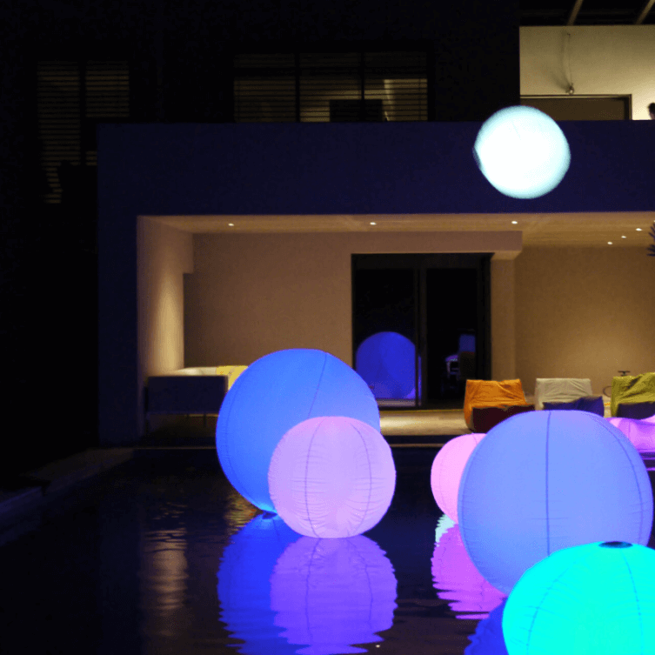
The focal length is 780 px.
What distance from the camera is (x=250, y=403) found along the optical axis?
5.29m

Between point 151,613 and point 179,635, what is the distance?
1.19 ft

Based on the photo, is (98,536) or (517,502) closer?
(517,502)

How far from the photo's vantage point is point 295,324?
12385 mm

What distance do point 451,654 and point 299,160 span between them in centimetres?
718

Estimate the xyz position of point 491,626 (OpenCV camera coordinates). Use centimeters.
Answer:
(73, 132, 343)

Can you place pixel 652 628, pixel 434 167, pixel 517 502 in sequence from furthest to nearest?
1. pixel 434 167
2. pixel 517 502
3. pixel 652 628

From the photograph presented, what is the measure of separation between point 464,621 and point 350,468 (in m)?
1.22

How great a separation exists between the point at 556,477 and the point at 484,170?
4.29m

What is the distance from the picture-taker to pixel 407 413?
477 inches

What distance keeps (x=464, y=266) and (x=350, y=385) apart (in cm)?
776

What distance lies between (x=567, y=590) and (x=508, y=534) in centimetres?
86

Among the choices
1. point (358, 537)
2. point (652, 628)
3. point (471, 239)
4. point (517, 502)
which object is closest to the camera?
point (652, 628)

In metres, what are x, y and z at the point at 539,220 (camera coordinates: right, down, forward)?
(2.77, -1.40, 10.14)

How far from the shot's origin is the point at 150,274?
32.9ft

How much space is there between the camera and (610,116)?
46.1 feet

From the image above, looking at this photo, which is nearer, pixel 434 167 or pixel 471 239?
pixel 434 167

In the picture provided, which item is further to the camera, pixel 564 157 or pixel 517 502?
pixel 564 157

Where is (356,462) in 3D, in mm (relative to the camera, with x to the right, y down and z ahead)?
(166, 781, 4502)

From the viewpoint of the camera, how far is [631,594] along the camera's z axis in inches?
92.8

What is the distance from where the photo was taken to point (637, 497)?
3234 mm

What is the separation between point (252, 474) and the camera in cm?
531

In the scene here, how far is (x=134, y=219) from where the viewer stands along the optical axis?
31.0 feet
